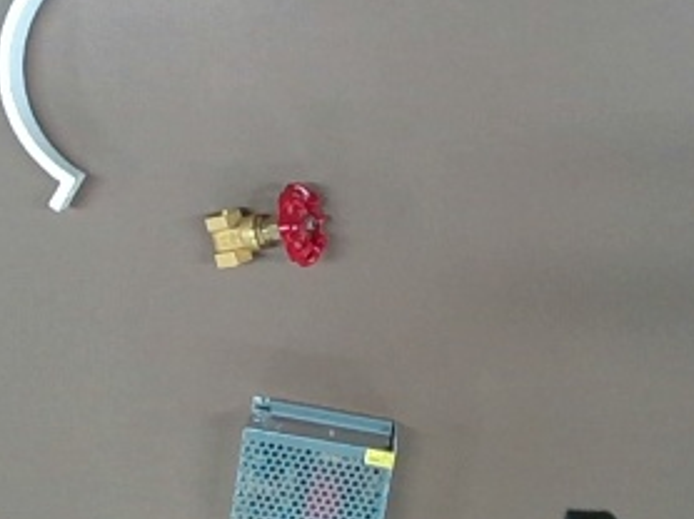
Question: Where along the depth axis is the spot at 552,66, counting from the camera, in mm? Tell me briefly.
Answer: Depth: 601 mm.

Question: Give the 3D distance separating the spot at 71,437 and the spot at 552,66. (Unit: mm) Tell me briefly.
Answer: ~411 mm

Question: Checking: how far is the spot at 285,138 from my camera right now, in mm? Tell me briefly.
Answer: Somewhere near 619 mm.

Question: Estimate how far from the lens the spot at 220,56 is. (Unit: mm) Tell me briefly.
Answer: Roughly 609 mm from the viewpoint.

Question: Camera distance of the spot at 235,36, in mm? Tell me briefly.
Answer: Estimated at 605 mm.

